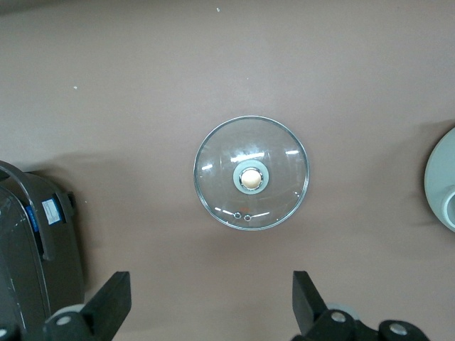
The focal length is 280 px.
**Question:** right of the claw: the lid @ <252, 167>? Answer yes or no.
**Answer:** yes

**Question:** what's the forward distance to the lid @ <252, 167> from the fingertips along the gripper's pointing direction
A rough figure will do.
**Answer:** approximately 15 inches

